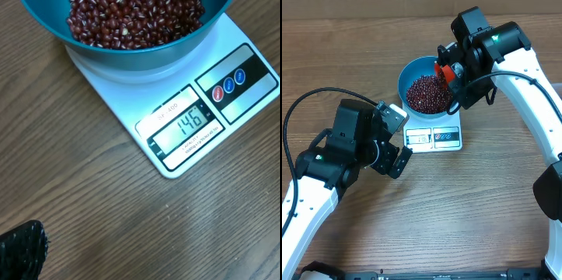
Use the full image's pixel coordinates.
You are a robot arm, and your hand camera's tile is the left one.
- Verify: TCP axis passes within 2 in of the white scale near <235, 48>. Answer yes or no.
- No
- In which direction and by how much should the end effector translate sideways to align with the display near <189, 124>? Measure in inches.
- 0.6 in right
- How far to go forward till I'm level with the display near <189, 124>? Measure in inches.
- 6.2 in
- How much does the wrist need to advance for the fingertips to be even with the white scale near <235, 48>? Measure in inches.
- 8.0 in
